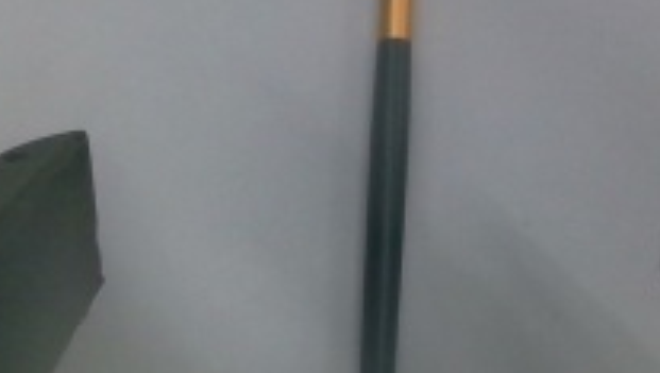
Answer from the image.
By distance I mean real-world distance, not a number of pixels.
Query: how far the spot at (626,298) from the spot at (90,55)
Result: 12.4 cm
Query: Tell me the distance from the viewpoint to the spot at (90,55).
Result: 15.4 cm
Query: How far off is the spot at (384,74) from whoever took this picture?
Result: 14.6 cm
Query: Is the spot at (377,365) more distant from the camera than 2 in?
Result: yep
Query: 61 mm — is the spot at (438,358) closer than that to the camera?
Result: nope
